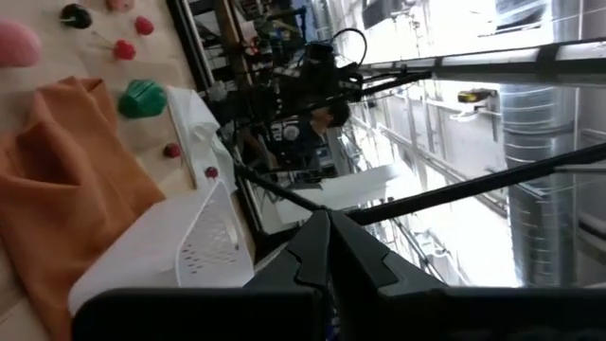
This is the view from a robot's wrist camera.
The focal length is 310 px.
What's the lateral misalignment of the white basket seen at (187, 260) relative to the jaws (centimetres)? Return JSON. Use signs: + is right.
Answer:
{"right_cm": -16.4}
What's the remaining forward stroke to the white basket (centimetres)? Return JSON.
Answer:
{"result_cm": 24.0}
